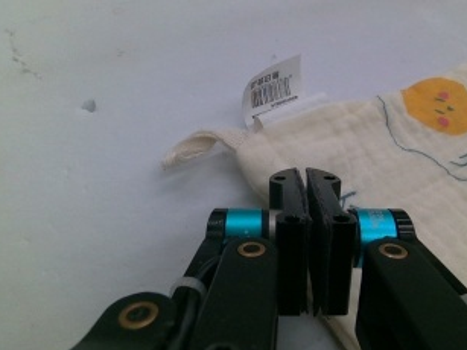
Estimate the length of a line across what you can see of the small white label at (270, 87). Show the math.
Actual span ≈ 1.5 cm
Endpoints: (260, 73), (283, 104)
Span in the image = √((283 - 260)² + (104 - 73)²) = 39 px
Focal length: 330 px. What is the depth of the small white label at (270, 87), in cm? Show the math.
Depth = focal length × actual span / span in the image = 330 × 1.5 / 39 = 12.7 cm
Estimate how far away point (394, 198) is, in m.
0.128
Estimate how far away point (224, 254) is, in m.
0.069
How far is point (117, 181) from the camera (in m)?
0.120
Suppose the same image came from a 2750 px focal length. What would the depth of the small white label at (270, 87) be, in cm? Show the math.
Depth = focal length × actual span / span in the image = 2750 × 1.5 / 39 = 105.8 cm
